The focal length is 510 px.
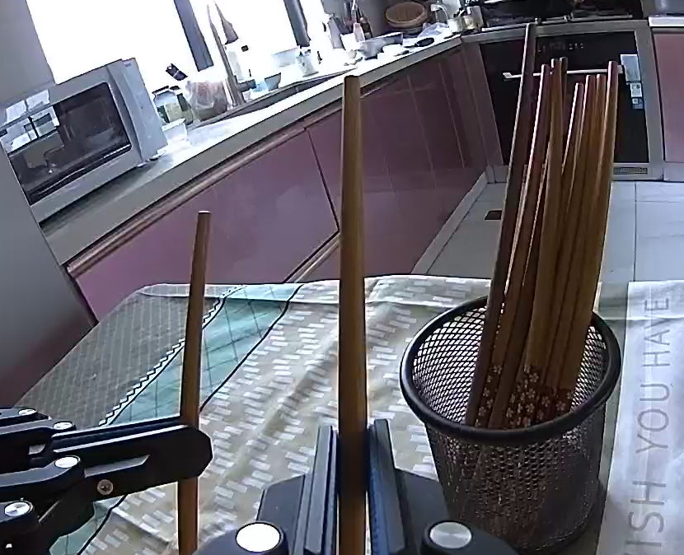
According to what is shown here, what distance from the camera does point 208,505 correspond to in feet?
0.94

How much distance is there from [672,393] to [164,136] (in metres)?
1.16

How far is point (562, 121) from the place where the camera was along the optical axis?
207mm

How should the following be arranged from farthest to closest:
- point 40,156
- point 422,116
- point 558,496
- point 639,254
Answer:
1. point 422,116
2. point 639,254
3. point 40,156
4. point 558,496

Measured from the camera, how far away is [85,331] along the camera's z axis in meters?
0.68

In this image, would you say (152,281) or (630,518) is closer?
(630,518)

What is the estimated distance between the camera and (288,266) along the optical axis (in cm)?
120.3

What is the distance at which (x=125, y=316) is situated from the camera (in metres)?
0.56

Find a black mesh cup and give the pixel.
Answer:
(517,463)

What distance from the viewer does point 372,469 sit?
97mm

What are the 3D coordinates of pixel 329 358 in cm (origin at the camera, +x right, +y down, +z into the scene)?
(-1.0, 6.1, 38.1)

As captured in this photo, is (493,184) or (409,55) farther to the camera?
(493,184)

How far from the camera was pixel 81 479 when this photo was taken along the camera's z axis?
124 millimetres

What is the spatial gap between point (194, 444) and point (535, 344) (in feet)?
0.46

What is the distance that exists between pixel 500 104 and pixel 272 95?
1.16 metres

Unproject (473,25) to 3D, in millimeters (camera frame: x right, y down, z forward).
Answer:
(675, -1328, 2347)

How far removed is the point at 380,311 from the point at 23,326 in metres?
0.50

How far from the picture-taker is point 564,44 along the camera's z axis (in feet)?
6.41
